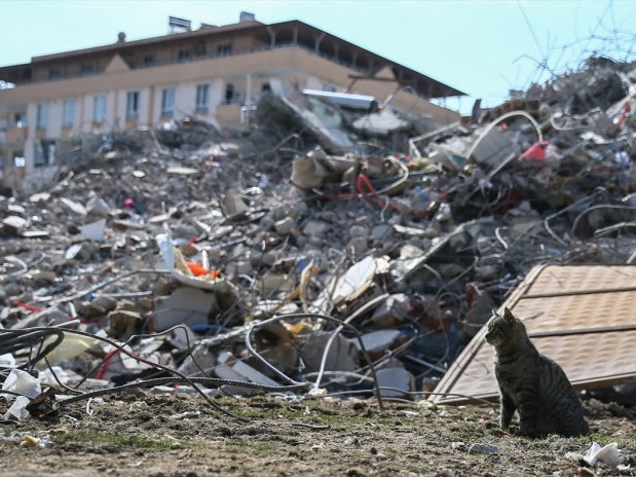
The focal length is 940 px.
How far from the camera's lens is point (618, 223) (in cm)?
1114

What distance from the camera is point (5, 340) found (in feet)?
19.2

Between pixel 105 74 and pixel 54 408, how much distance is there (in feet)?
142

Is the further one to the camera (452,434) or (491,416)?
(491,416)

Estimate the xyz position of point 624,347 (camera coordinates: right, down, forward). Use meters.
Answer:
(2.47, 0.88, 7.56)

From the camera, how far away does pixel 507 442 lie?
534cm

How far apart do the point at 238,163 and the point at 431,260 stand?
7.64m

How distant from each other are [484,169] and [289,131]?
6.48 meters

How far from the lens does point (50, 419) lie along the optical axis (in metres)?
4.74

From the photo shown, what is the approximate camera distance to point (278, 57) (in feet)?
128

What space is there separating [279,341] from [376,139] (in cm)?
900

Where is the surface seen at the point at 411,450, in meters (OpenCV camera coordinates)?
(0.46, 1.05, 4.67)

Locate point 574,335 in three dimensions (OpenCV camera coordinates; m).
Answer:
(2.21, 0.83, 8.05)

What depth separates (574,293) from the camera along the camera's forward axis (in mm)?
8706

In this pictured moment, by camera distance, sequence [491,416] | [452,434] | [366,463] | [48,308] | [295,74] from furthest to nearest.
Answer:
[295,74] → [48,308] → [491,416] → [452,434] → [366,463]

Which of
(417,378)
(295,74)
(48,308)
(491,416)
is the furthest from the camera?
(295,74)

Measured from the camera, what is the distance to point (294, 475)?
12.4ft

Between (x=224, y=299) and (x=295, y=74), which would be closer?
(x=224, y=299)

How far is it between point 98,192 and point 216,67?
25.2 m

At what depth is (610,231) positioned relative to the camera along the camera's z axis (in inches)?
425

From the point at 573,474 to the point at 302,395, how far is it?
10.9 ft

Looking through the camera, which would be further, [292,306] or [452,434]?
[292,306]

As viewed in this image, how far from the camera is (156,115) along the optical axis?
43.3 meters
